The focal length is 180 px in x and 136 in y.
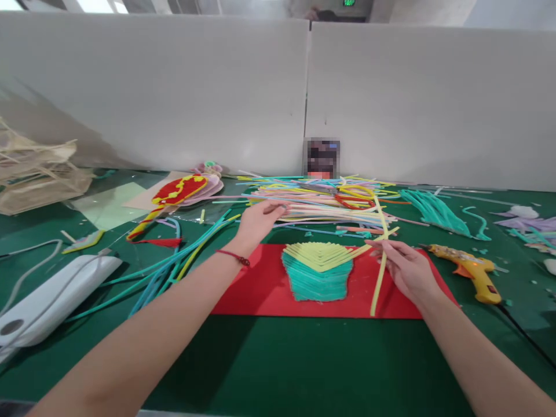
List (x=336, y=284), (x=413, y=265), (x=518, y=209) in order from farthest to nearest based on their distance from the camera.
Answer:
(x=518, y=209)
(x=336, y=284)
(x=413, y=265)

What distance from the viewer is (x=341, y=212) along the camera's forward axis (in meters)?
0.384

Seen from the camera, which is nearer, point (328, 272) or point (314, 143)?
point (328, 272)

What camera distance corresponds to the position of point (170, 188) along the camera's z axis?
0.514 metres

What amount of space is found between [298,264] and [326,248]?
0.066 metres

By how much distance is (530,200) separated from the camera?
1.400ft

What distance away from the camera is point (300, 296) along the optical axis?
278 mm

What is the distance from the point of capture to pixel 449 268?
0.295 metres

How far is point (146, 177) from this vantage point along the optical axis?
0.622 m

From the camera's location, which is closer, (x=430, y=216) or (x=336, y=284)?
(x=336, y=284)

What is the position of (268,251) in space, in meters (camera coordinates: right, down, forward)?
(-0.016, 0.110, 0.351)

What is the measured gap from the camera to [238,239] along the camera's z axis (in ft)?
0.922

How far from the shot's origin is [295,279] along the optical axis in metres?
0.300

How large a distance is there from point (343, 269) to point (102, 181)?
768 millimetres

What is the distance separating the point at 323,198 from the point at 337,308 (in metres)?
0.291

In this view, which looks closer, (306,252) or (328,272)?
(328,272)

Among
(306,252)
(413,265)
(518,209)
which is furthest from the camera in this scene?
(518,209)

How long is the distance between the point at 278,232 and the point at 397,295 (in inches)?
10.36

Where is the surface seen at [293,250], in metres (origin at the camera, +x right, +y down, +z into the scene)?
(0.031, 0.107, 0.343)

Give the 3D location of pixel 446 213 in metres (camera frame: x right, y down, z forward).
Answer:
(0.417, 0.016, 0.391)

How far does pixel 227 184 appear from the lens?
1.879 feet

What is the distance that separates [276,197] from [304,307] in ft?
0.970

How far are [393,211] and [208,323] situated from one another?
1.589 feet
